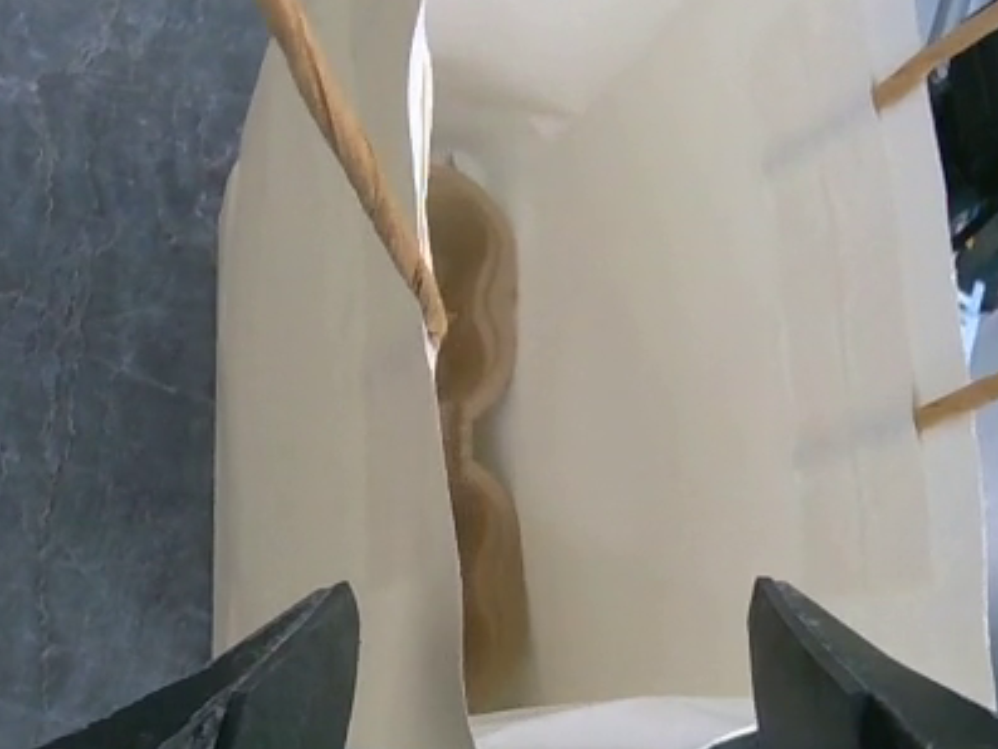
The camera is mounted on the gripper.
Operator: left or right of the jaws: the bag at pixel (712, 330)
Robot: Right.
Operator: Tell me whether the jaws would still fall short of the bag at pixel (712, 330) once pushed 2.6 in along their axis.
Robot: Yes.
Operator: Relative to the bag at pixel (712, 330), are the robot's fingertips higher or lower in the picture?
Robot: Lower.
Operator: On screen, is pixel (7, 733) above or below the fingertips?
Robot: Below.
